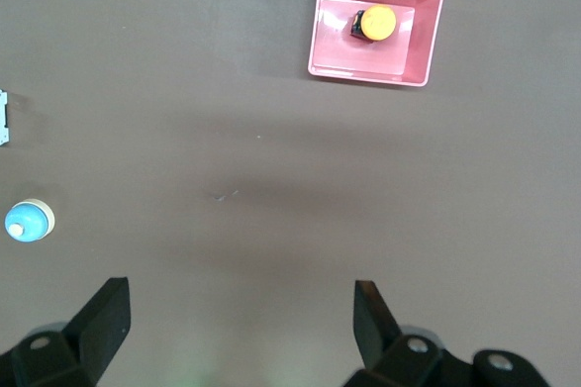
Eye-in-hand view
Along the gripper's own axes, the pink box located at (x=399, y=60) is offset from the fingertips by 19 cm to the right, 14 cm up and 37 cm forward.
To reach the yellow cap, the hand has to go right.
In the wrist camera frame, the gripper points at the yellow cap by going up.
Depth-wise, along the approach, the yellow cap lies in front of the fingers by 29 cm.
